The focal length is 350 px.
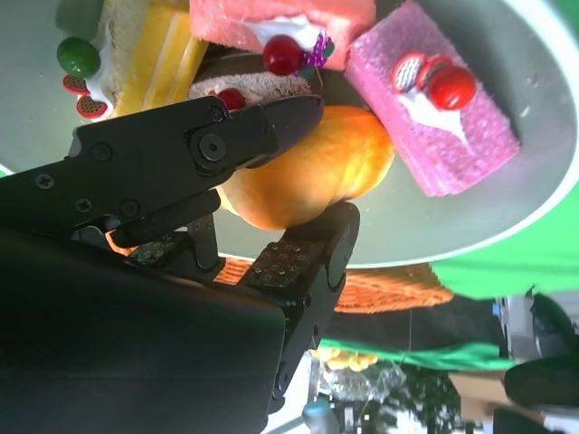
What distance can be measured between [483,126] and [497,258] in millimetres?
343

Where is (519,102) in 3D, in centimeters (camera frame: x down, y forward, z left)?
(-4.1, 12.5, -8.1)

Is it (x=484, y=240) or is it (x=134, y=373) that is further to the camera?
(x=484, y=240)

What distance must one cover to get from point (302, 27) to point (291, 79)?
1.8cm

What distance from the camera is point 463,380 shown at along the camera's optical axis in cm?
200.3

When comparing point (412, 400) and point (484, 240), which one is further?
point (412, 400)

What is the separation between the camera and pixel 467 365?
1.051 meters

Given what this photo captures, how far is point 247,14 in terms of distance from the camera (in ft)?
0.384

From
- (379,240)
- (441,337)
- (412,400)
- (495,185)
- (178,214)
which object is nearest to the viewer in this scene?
(178,214)

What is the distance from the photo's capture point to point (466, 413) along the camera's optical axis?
210.7 cm

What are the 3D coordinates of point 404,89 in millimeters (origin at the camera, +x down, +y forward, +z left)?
(-47, 129, -41)

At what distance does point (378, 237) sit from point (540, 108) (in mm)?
105

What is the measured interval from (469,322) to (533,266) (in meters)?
0.700

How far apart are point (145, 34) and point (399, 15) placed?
0.289 ft

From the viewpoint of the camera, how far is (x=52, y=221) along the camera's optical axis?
0.064 m

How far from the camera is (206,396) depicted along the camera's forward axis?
0.199ft

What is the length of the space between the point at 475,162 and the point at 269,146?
0.285 feet

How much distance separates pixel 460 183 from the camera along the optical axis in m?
0.138

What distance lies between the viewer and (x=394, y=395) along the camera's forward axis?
4.003 m

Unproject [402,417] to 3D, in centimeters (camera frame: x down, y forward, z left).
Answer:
(229.1, 396.2, -122.6)

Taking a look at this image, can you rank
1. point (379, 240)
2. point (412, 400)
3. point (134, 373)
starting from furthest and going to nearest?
point (412, 400)
point (379, 240)
point (134, 373)

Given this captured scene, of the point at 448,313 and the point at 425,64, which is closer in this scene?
the point at 425,64

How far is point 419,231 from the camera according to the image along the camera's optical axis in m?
0.188
